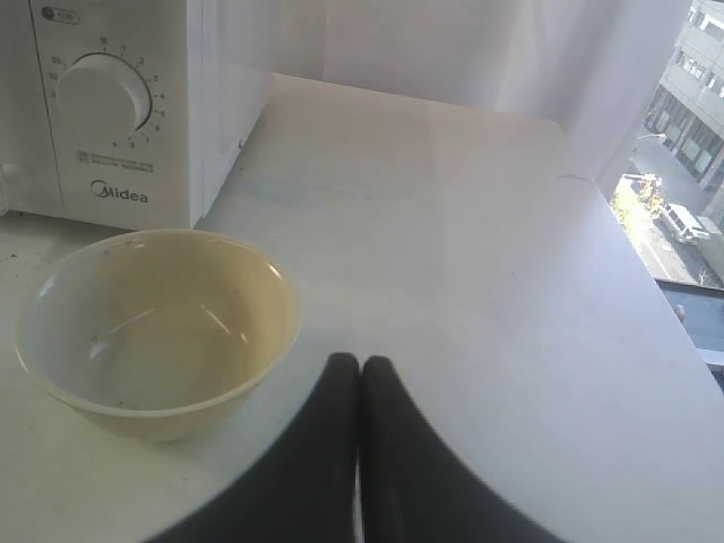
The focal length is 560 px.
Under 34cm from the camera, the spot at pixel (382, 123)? Nope.
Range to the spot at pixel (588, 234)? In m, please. 0.517m.
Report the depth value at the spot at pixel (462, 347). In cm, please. 36.8cm.
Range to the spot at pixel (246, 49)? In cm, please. 46.2cm.
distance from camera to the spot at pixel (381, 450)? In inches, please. 3.2in.
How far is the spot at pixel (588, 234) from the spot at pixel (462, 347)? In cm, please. 22.1cm.
